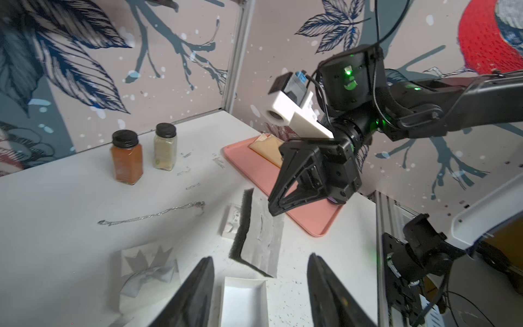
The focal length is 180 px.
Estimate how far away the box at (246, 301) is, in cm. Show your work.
True size ≈ 7.5 cm
Opposite edges: (221, 301), (266, 301)
Size in the image = 266 − 221 = 45 px
Distance = focal length × true size / size in the image = 180 × 7.5 / 45 = 30.0 cm
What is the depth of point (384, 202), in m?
0.667
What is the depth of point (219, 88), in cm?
80.9
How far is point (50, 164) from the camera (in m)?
0.384
